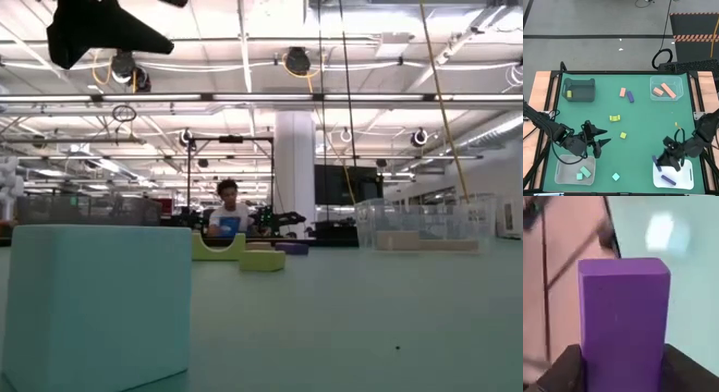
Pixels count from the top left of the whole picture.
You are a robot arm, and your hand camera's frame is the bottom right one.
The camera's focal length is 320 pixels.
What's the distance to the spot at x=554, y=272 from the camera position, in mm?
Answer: 2630mm
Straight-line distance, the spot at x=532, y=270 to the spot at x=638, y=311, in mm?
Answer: 3126mm
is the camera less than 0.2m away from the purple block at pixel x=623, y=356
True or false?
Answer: true
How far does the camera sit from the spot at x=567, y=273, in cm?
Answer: 243.4cm
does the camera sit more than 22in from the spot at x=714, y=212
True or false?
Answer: false
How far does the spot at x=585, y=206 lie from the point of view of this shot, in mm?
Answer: 2486mm
